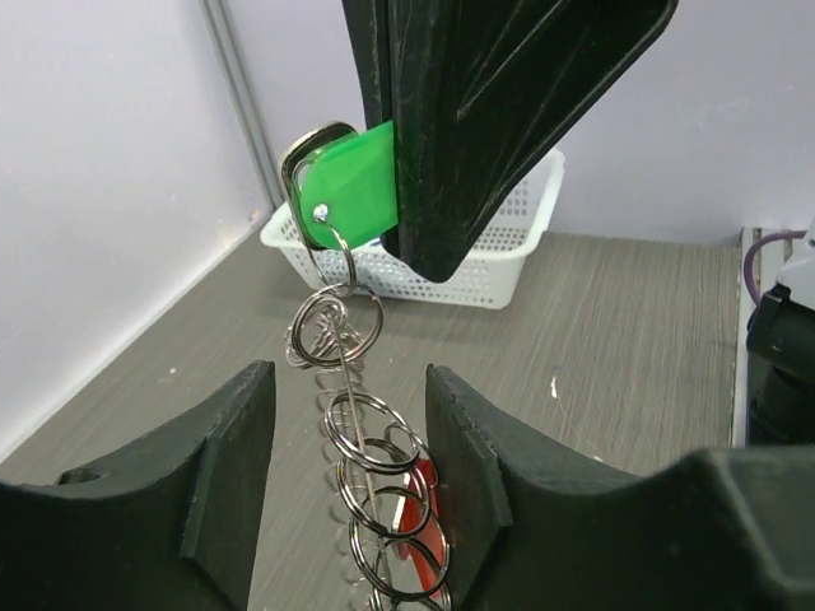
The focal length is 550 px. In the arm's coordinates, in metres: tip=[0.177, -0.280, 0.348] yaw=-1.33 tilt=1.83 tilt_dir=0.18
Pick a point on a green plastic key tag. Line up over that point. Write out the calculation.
Green plastic key tag: at (348, 183)
Going straight down, the gripper lands: below the image
Gap right in the image ≈ 0.013 m
Gap up in the image ≈ -0.007 m, after correcting for the viewing angle (in raw pixels, the point is above the landing spot)
Image right, in the arm's axes = (cos(yaw), sin(yaw)) = (cos(-1.33), sin(-1.33)) = (0.238, -0.971)
Image up, in the arm's axes = (-sin(yaw), cos(yaw)) = (0.971, 0.238)
Move = gap right × image right + gap up × image up = 0.013 × (0.238, -0.971) + (-0.007) × (0.971, 0.238) = (-0.004, -0.014) m
Target = tip + move = (0.177, -0.280) + (-0.004, -0.014) = (0.173, -0.294) m
Length of the move = √((-0.004)² + (-0.014)²) = 0.015 m
Lined up before moving (within 0.02 m)? 0.015 < 0.02, so yes
